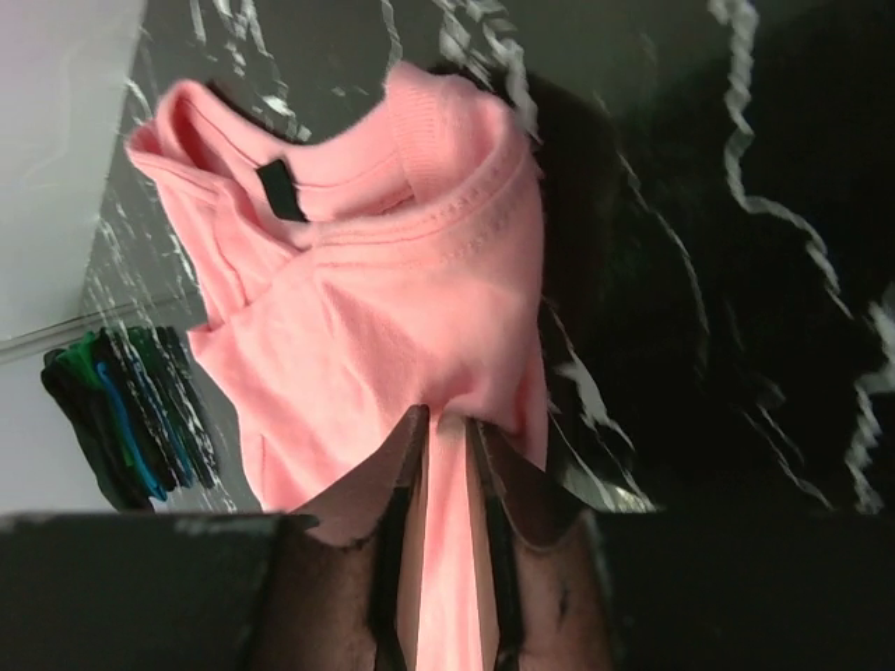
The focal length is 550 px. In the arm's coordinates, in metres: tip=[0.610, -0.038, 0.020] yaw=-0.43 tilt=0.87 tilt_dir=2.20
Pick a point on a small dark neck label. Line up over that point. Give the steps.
Small dark neck label: at (274, 175)
Where the gripper would land: (469, 399)
Error right in the image ≈ -0.082 m
Error up in the image ≈ 0.052 m
Image right, in the arm's axes = (cos(yaw), sin(yaw)) = (cos(-0.43), sin(-0.43)) = (0.909, -0.417)
Image up, in the arm's axes = (-sin(yaw), cos(yaw)) = (0.417, 0.909)
Move = error right * image right + error up * image up = -0.082 * (0.909, -0.417) + 0.052 * (0.417, 0.909) = (-0.053, 0.081) m
Target = tip + move = (0.610, -0.038) + (-0.053, 0.081) = (0.557, 0.043) m
Length of the move = sqrt((-0.053)^2 + 0.081^2) = 0.097 m
Lined up before moving (within 0.02 m)? 0.097 >= 0.02, so no
